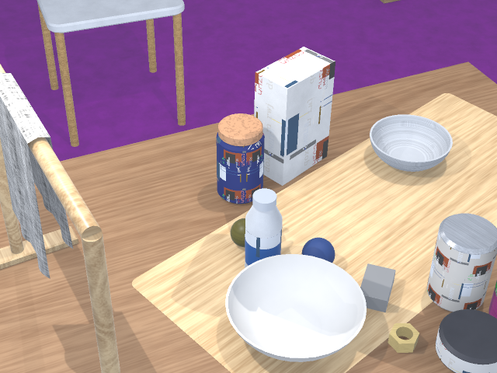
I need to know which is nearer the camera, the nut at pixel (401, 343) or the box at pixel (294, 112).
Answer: the nut
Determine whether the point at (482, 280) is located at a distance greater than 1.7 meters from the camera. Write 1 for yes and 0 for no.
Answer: 0
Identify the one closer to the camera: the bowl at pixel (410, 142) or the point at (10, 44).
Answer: the bowl at pixel (410, 142)
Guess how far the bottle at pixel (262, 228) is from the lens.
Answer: about 1.05 meters
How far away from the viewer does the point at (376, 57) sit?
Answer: about 3.32 meters
